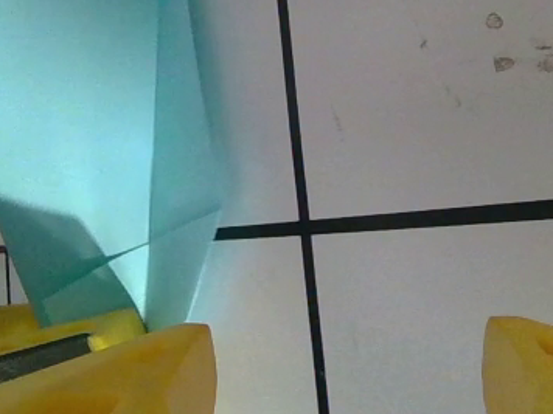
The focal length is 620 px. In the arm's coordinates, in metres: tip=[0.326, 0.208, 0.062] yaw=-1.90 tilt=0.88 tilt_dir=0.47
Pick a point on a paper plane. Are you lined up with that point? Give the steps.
Paper plane: pixel (69, 106)
Going straight down, the gripper lands at: (500, 304)
Gap right in the picture ≈ -0.135 m
Gap up in the picture ≈ 0.054 m
Picture right, in the arm's axes = (cos(yaw), sin(yaw)) = (cos(-1.90), sin(-1.90)) = (-0.323, -0.946)
Picture up, in the arm's axes = (-sin(yaw), cos(yaw)) = (0.946, -0.323)
Move = gap right × picture right + gap up × picture up = -0.135 × (-0.323, -0.946) + 0.054 × (0.946, -0.323) = (0.095, 0.110) m
Target = tip + move = (0.326, 0.208) + (0.095, 0.110) = (0.421, 0.318) m
Length of the move = √(0.095² + 0.110²) = 0.145 m
Lined up (within 0.02 m)? 0.145 ≥ 0.02, so no
